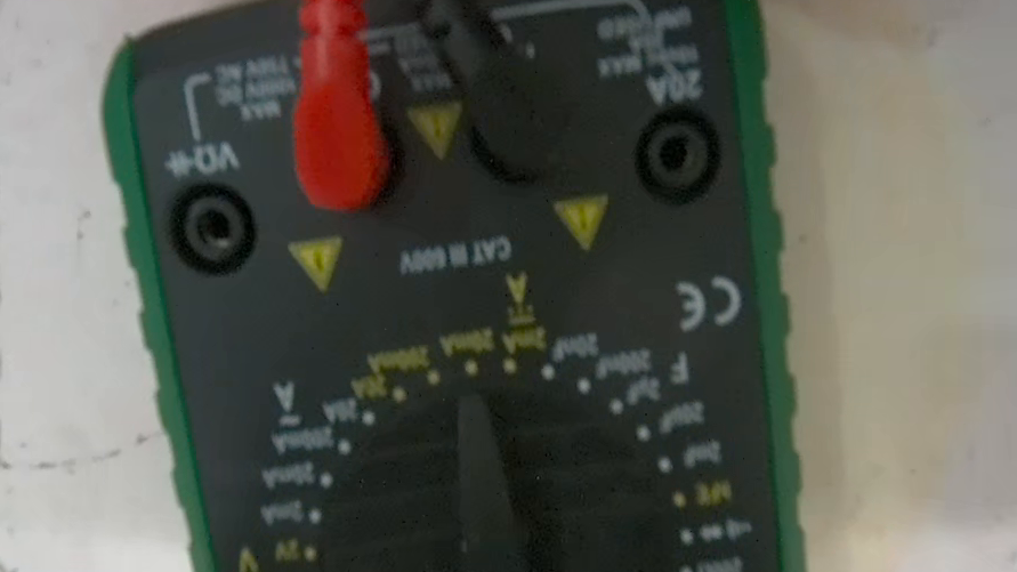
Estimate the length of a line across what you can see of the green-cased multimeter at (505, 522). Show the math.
Physical size ≈ 7.7 cm
Opposite edges: (194, 553), (796, 494)
Apparent size = √((796 − 194)² + (553 − 494)²) = 605 px
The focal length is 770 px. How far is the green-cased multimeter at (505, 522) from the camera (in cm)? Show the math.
Distance from the camera = focal length × physical size ÷ apparent size = 770 × 7.7 ÷ 605 = 9.8 cm
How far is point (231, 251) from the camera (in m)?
0.093
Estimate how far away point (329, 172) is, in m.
0.082
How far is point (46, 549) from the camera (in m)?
0.126
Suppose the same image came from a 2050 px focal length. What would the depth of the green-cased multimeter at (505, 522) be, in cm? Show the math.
Distance from the camera = focal length × physical size ÷ apparent size = 2050 × 7.7 ÷ 605 = 26.1 cm
